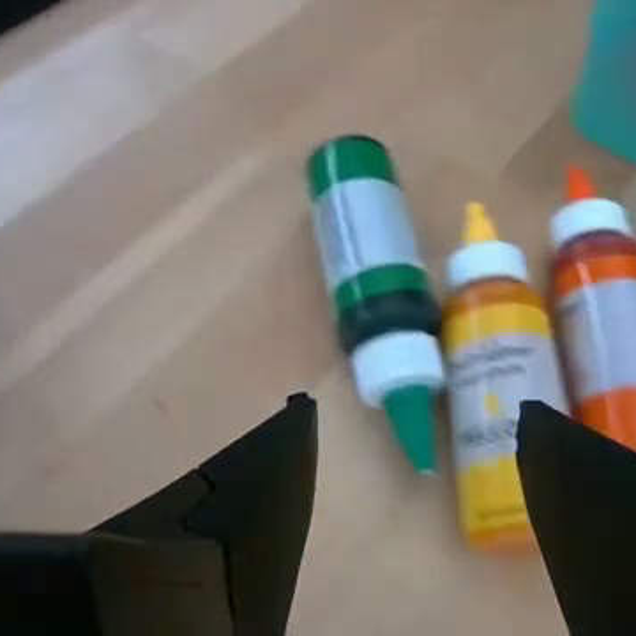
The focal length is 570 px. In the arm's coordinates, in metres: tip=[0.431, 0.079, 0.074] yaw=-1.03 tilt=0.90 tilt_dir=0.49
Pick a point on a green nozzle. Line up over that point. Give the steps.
Green nozzle: pixel (410, 408)
Going straight down, the gripper lands at: (379, 521)
Offset right in the image ≈ 0.007 m
Offset up in the image ≈ 0.027 m
Image right, in the arm's axes = (cos(yaw), sin(yaw)) = (cos(-1.03), sin(-1.03)) = (0.515, -0.857)
Image up, in the arm's axes = (-sin(yaw), cos(yaw)) = (0.857, 0.515)
Move = offset right · image right + offset up · image up = 0.007 · (0.515, -0.857) + 0.027 · (0.857, 0.515) = (0.027, 0.008) m
Goal = tip + move = (0.431, 0.079) + (0.027, 0.008) = (0.458, 0.087) m
Distance to move = √(0.027² + 0.008²) = 0.028 m
Lined up already (within 0.02 m)? 0.028 ≥ 0.02, so no
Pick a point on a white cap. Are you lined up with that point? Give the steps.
White cap: pixel (590, 214)
Going straight down, the gripper lands at: (379, 521)
Offset right in the image ≈ 0.073 m
Offset up in the image ≈ 0.096 m
Image right, in the arm's axes = (cos(yaw), sin(yaw)) = (cos(-1.03), sin(-1.03)) = (0.515, -0.857)
Image up, in the arm's axes = (-sin(yaw), cos(yaw)) = (0.857, 0.515)
Move = offset right · image right + offset up · image up = 0.073 · (0.515, -0.857) + 0.096 · (0.857, 0.515) = (0.120, -0.013) m
Goal = tip + move = (0.431, 0.079) + (0.120, -0.013) = (0.551, 0.066) m
Distance to move = √(0.120² + (-0.013)²) = 0.121 m
Lined up (within 0.02 m)? 0.121 ≥ 0.02, so no
